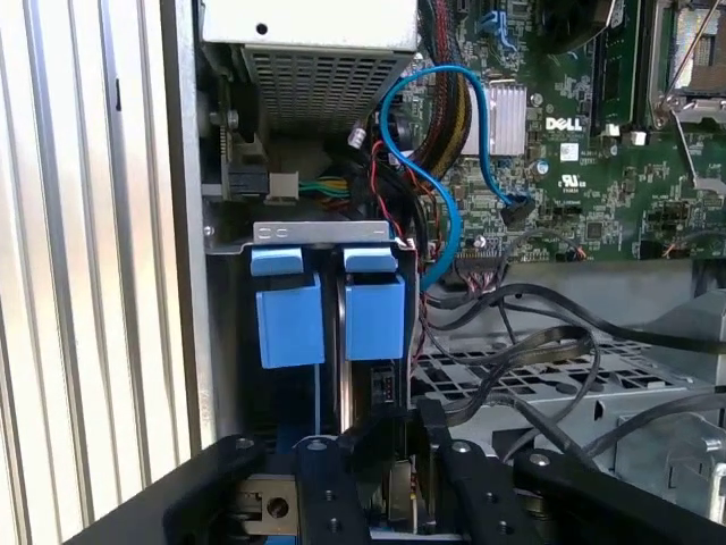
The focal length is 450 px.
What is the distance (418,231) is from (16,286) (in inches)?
9.80

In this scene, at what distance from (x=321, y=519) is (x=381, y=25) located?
129 mm

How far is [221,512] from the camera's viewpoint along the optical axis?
0.100 meters

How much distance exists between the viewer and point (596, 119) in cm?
29.2

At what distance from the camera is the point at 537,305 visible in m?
0.322

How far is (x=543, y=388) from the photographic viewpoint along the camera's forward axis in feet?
0.811

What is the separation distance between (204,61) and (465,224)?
0.651ft

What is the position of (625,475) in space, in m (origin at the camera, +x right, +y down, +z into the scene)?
(0.139, 0.105, 0.236)

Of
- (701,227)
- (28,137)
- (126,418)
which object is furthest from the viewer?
(701,227)

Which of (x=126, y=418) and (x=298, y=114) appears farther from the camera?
(x=126, y=418)

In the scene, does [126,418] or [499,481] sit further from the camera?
[126,418]

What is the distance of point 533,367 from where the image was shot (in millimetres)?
276

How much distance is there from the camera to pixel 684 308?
26.5 cm

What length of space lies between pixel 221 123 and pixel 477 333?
0.230m

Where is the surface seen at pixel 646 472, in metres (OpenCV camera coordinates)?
(0.141, 0.097, 0.222)

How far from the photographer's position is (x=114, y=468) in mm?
303

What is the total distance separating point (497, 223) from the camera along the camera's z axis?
29.7cm

